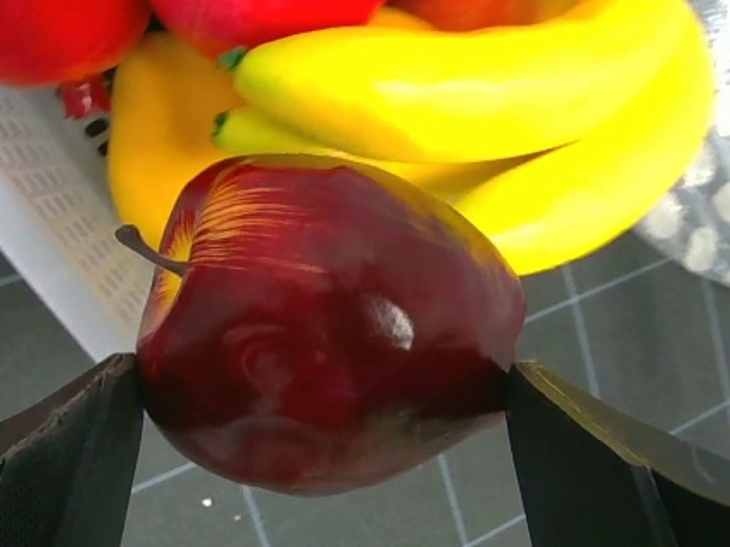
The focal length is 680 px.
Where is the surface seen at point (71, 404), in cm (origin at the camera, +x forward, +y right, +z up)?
(10.9, -4.8, -2.2)

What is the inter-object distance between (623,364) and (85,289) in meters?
0.329

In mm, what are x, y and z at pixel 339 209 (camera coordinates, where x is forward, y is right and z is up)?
(126, -5, 12)

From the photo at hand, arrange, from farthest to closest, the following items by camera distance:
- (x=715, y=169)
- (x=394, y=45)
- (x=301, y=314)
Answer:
(x=715, y=169)
(x=394, y=45)
(x=301, y=314)

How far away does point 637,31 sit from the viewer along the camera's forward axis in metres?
0.203

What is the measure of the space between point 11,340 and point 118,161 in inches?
4.10

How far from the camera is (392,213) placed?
0.130m

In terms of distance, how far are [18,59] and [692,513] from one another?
209 mm

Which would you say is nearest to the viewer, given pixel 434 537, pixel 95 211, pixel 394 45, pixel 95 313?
pixel 394 45

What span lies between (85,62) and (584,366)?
1.038ft

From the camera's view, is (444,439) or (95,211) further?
(95,211)

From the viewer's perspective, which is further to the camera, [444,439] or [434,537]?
[434,537]

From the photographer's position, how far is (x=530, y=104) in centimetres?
18.4

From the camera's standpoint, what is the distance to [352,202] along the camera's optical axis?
0.419ft

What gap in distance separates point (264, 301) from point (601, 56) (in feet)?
0.431

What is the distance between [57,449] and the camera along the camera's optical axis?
0.322ft

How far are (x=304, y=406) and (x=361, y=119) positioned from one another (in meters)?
0.082

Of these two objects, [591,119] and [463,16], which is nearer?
[591,119]

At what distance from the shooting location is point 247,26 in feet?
0.590

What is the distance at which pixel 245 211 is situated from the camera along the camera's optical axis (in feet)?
0.418

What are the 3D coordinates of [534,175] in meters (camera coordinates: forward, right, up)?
(0.201, 0.049, 0.029)

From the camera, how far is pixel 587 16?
0.663 ft

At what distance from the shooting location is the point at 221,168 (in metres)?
0.138
